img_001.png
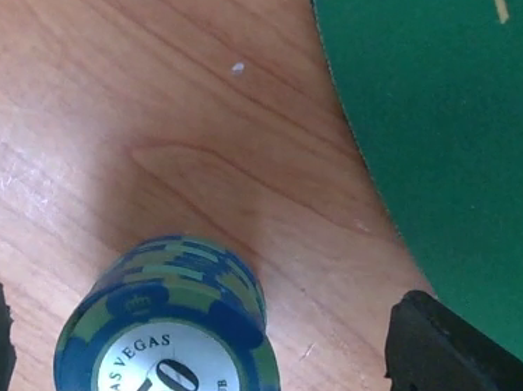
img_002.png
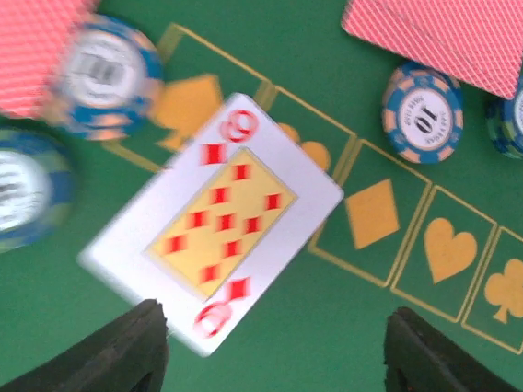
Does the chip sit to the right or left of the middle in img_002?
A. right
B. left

B

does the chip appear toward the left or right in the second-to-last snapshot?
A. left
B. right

A

